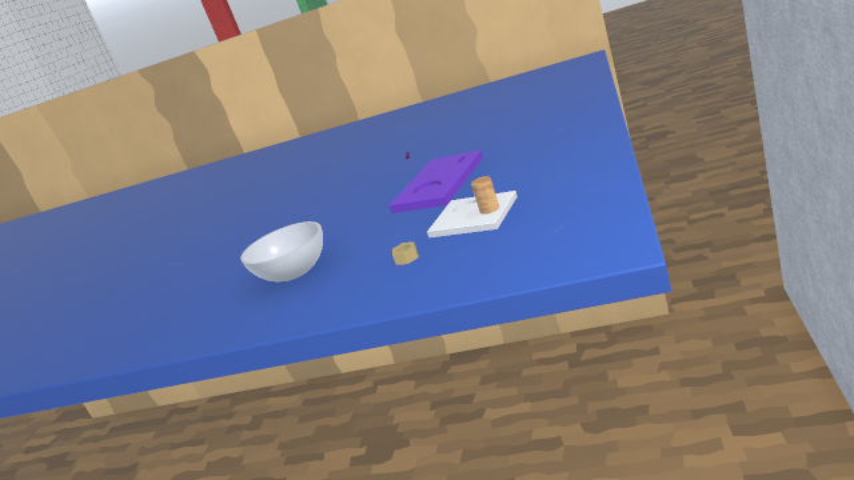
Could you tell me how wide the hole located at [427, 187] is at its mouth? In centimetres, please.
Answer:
4.0 centimeters
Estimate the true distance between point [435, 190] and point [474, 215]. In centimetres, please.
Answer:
12.2 centimeters
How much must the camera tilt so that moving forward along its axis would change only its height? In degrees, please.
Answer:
68°
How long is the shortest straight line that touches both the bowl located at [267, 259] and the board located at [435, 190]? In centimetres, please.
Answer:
10.6 centimeters
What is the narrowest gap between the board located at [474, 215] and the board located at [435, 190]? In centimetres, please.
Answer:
1.3 centimeters
